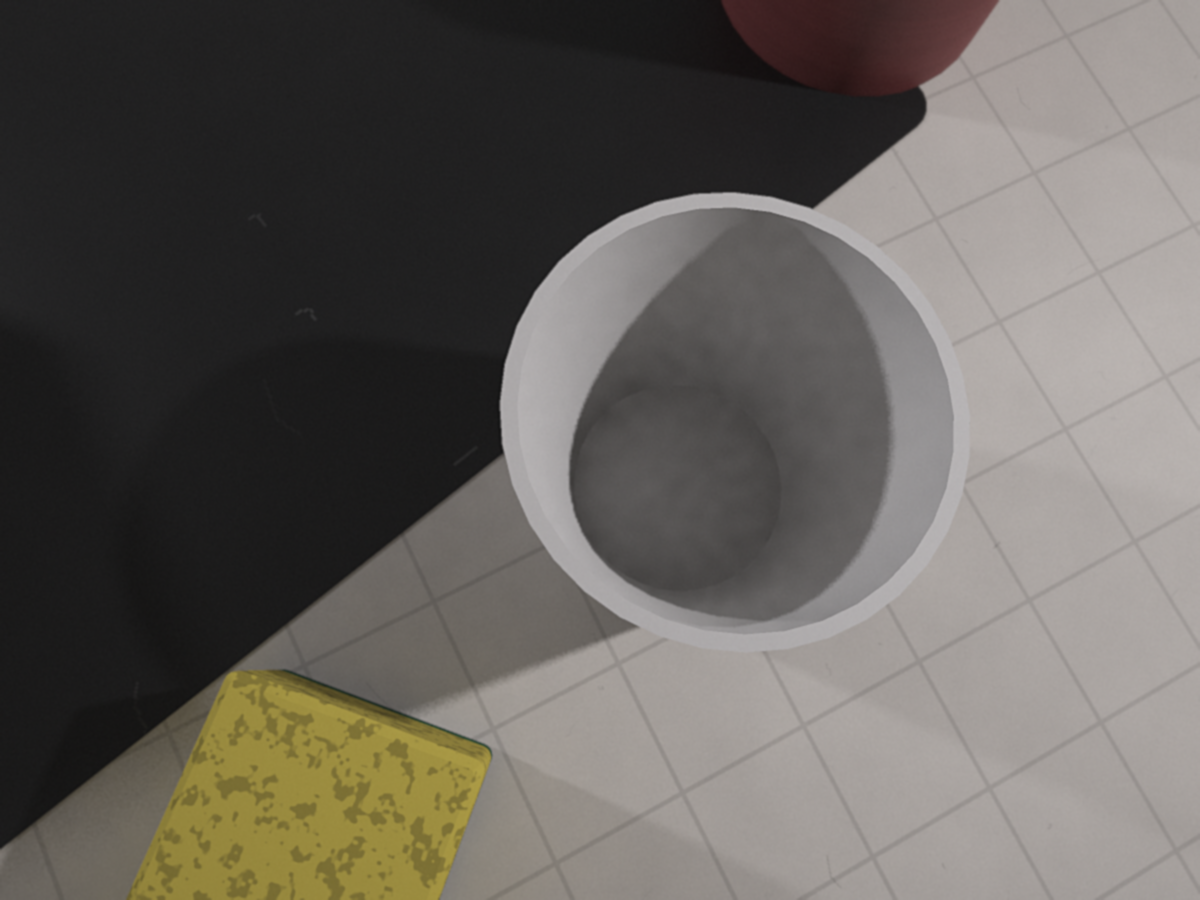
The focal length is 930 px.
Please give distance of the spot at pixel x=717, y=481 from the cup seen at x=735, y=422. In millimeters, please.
17 mm.
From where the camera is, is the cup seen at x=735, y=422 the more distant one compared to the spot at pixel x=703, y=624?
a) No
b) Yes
b) Yes
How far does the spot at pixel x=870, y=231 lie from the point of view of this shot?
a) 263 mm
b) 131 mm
a) 263 mm
